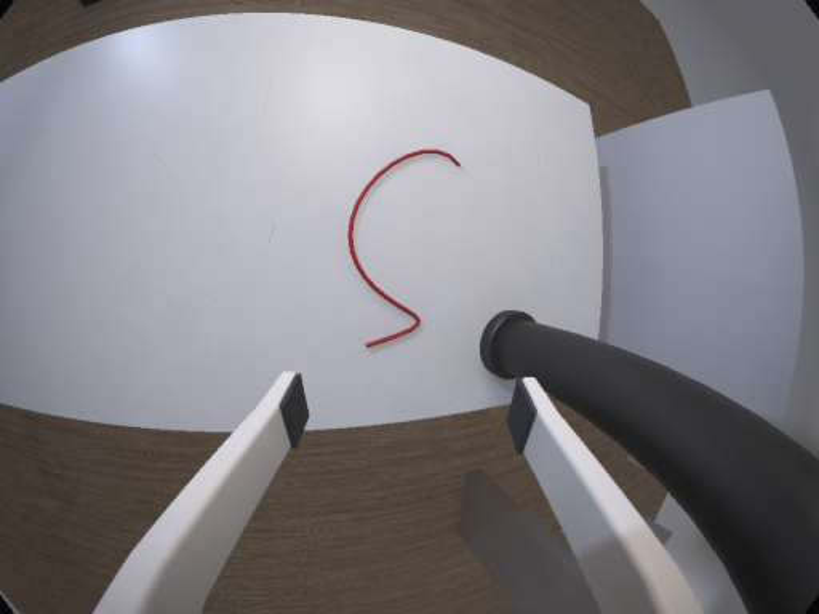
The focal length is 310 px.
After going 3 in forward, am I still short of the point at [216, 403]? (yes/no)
yes
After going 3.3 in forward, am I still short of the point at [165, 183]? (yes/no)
yes
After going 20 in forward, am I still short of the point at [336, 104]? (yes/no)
no
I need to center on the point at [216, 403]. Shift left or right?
left
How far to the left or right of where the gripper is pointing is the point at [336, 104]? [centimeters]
left 8.5 cm
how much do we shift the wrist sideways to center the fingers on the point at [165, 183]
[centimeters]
left 25.7 cm
